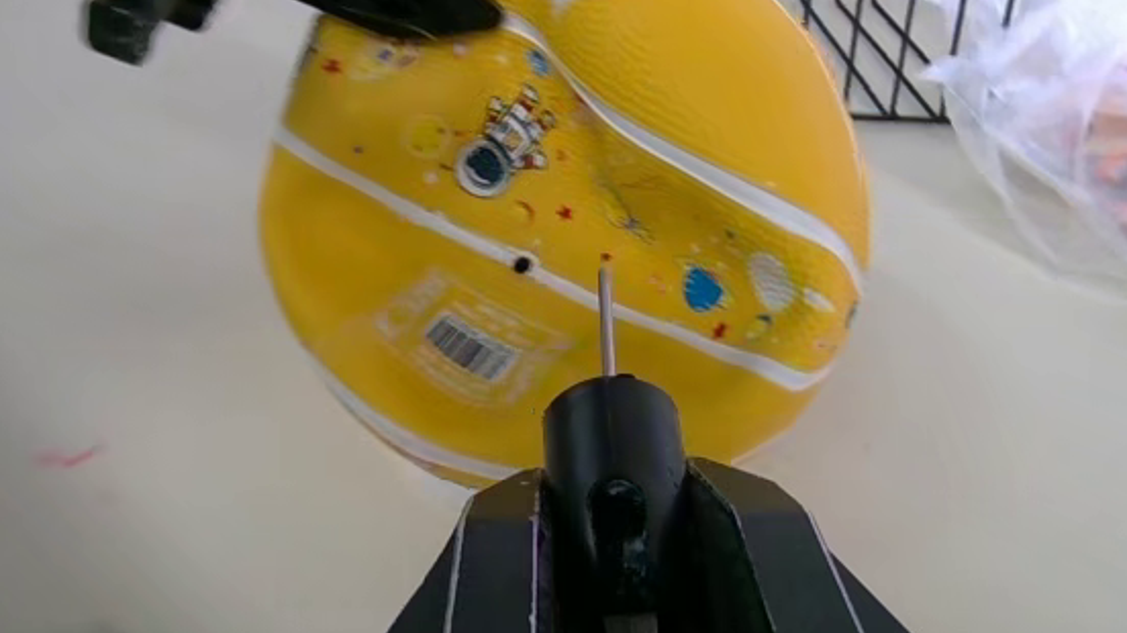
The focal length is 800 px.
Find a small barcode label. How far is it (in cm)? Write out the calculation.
Position in the image: (456, 339)
Edges: (432, 327), (505, 368)
Apparent size = sqrt((505 - 432)^2 + (368 - 327)^2) = 84 px
Real size: about 2.4 cm
Distance from the camera = focal length * real size / apparent size = 800 * 2.4 / 84 = 22.9 cm
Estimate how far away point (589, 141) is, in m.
0.211
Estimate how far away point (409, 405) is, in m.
0.218
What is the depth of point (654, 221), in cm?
21.2
